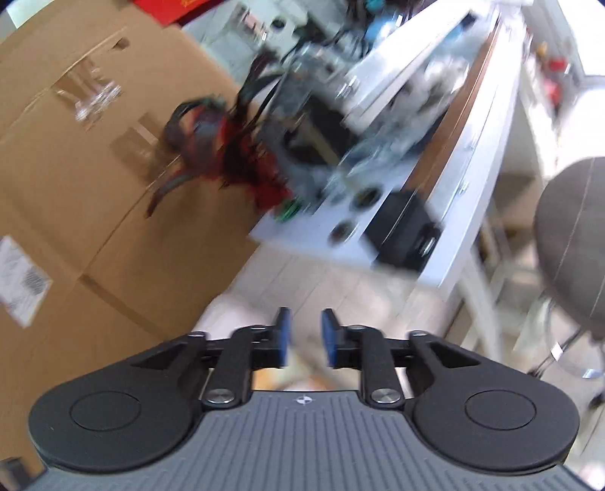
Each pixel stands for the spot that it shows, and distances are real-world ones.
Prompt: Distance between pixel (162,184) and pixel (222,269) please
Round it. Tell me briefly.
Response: Approximately 14 cm.

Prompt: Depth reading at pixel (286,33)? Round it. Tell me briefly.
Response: Depth: 42 cm.

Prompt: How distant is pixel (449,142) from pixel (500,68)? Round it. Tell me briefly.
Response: I get 18 cm.

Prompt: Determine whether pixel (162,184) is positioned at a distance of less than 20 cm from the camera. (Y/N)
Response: N.

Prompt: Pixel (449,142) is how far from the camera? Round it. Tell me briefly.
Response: Around 20 cm.

